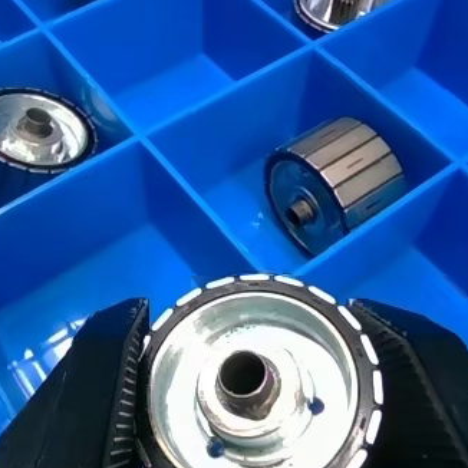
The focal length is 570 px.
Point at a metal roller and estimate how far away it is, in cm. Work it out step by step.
Location: (329, 181)
Opposite edges: (278, 216), (385, 142)
Span in pixels = √((385 − 278)² + (216 − 142)²) = 130 px
Real span ≈ 3.3 cm
Distance = focal length × real span ÷ span in pixels = 570 × 3.3 ÷ 130 = 14.5 cm
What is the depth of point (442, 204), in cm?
13.7
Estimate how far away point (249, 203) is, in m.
0.16
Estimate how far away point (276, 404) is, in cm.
7.9
